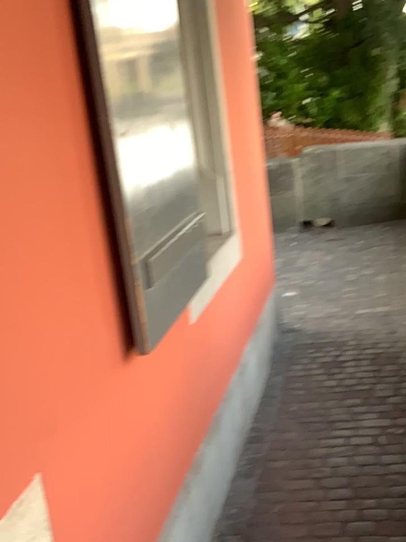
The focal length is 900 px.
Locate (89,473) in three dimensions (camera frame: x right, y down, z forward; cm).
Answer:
(-24, 42, 185)

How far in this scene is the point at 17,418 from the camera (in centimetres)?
153

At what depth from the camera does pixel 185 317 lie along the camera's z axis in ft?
9.09

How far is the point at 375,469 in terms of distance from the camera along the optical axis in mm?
3228

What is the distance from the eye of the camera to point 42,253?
1720 mm

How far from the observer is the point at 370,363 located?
14.5 feet

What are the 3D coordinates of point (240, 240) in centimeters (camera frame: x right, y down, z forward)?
(17, -13, 411)

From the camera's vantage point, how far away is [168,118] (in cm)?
267

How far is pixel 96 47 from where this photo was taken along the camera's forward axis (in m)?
2.02

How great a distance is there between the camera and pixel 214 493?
120 inches

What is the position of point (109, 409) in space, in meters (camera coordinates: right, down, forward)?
(-0.21, 0.31, 2.03)

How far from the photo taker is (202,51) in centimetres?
347
